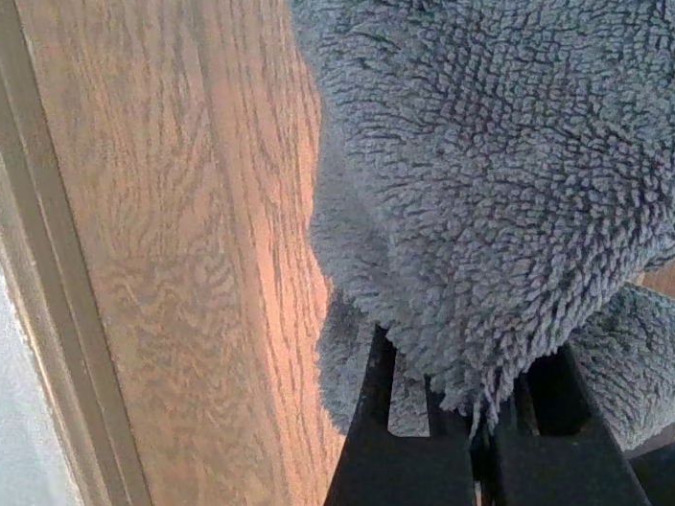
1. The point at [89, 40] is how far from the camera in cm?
46.5 centimeters
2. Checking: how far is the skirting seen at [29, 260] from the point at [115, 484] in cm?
23.1 centimeters
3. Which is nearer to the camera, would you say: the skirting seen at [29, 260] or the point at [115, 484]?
the skirting seen at [29, 260]
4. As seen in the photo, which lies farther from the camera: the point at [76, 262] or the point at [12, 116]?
the point at [76, 262]
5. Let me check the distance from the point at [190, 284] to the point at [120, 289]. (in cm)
6.1 centimeters
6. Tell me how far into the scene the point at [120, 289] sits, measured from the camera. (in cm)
55.0 centimeters
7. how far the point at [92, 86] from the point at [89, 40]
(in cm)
3.2 centimeters
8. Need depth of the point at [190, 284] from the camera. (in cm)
54.2 centimeters
